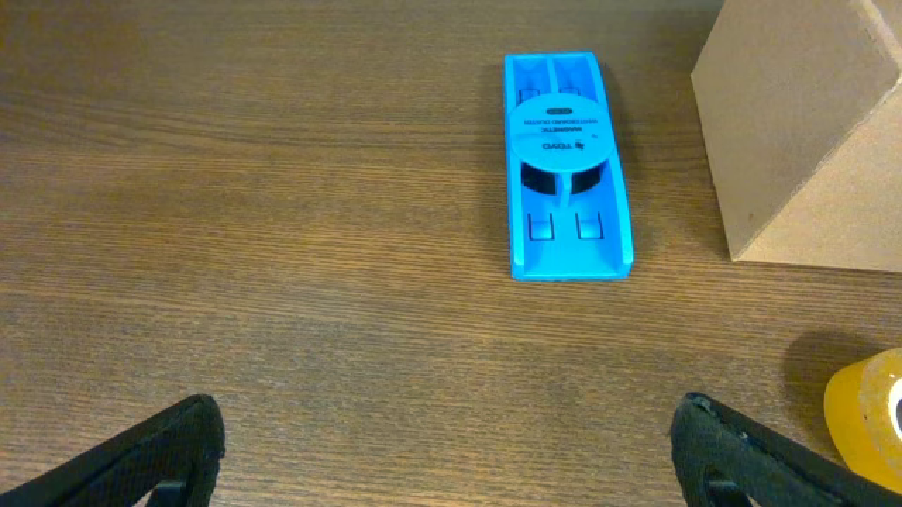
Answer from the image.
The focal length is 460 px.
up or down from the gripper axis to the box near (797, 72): up
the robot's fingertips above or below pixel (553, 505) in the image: above
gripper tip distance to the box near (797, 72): 18.5 cm
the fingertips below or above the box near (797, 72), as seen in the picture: below
